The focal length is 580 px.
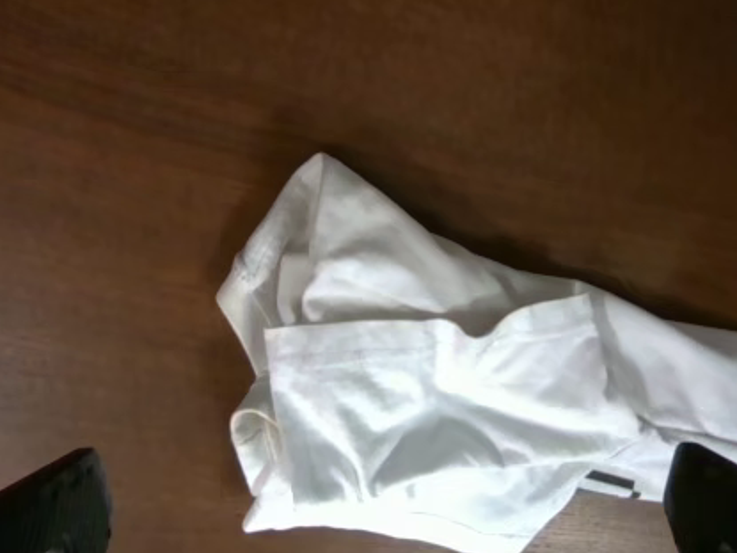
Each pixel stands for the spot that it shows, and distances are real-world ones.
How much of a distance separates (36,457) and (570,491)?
278mm

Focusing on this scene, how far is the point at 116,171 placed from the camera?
264 millimetres

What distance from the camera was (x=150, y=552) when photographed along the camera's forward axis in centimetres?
30.1

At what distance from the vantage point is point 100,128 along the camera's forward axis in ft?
0.85

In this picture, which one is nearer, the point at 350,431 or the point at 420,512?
the point at 350,431

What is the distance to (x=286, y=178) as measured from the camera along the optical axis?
0.28m

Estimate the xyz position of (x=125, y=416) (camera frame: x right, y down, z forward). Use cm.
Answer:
(-11.8, 6.8, 28.5)

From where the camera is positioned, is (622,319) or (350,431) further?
(622,319)

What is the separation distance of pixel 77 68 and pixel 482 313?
21.0 centimetres

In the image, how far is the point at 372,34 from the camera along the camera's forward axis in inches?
10.61

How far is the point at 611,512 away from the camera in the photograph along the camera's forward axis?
34.5cm

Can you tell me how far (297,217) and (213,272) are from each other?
50mm

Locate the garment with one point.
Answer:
(427,416)

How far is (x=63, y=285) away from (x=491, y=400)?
21.0 cm

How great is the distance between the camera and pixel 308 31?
26.5cm

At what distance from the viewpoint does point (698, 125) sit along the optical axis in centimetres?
30.5

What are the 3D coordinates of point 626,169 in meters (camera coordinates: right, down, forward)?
(0.139, -0.057, 0.303)
